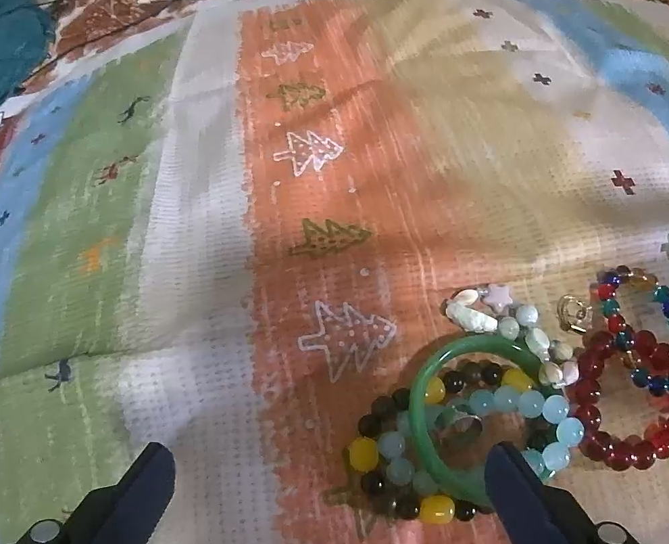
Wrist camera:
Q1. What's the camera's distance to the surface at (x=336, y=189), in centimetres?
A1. I'd say 23.6 centimetres.

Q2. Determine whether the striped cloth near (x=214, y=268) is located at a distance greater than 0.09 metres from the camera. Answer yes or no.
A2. yes

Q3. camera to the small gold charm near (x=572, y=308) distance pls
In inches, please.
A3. 7.0 inches from the camera.

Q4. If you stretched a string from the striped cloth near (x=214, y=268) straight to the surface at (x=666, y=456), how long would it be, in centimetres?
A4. Around 24.7 centimetres, point to point.

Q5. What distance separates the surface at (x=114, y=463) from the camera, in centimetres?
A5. The depth is 15.8 centimetres.

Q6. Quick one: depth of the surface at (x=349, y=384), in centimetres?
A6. Maybe 17.3 centimetres.

